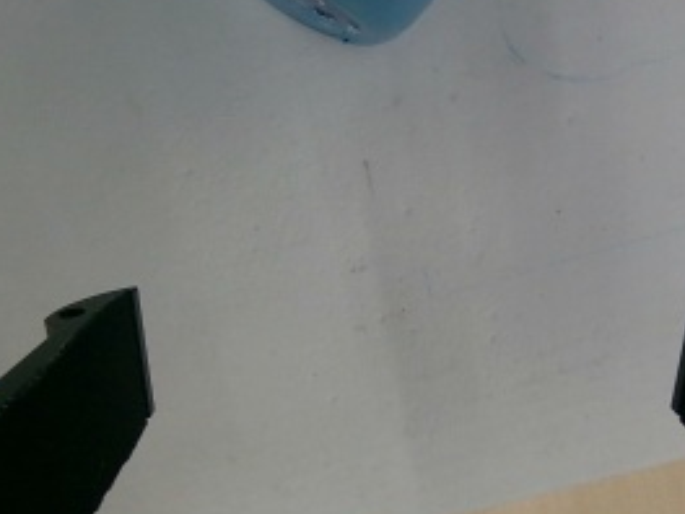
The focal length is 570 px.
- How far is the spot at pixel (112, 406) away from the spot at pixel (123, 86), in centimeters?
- 16.2 centimeters or so.
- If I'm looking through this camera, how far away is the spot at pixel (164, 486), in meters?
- I'd say 0.271 meters.
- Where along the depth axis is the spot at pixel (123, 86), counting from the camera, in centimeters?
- That's 21.6 centimeters.
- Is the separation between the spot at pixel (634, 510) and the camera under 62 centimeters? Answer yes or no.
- yes
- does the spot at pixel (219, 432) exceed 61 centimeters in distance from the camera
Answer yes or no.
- no
